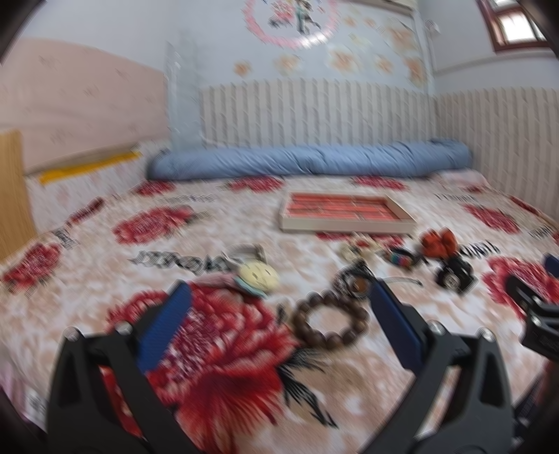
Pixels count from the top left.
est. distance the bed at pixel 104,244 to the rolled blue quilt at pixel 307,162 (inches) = 37.3
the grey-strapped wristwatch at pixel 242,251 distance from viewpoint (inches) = 15.7
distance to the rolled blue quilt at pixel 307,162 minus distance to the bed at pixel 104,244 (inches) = 24.5
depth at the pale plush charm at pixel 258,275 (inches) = 11.3
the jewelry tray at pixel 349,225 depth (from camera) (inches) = 18.4
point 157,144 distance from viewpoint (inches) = 46.7
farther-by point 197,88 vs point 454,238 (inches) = 37.5
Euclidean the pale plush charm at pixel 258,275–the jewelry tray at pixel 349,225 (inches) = 10.5
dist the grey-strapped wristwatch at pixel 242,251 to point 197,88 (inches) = 57.4
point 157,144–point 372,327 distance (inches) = 58.0
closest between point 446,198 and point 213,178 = point 446,198
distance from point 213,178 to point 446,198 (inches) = 44.3
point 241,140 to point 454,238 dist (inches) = 55.4
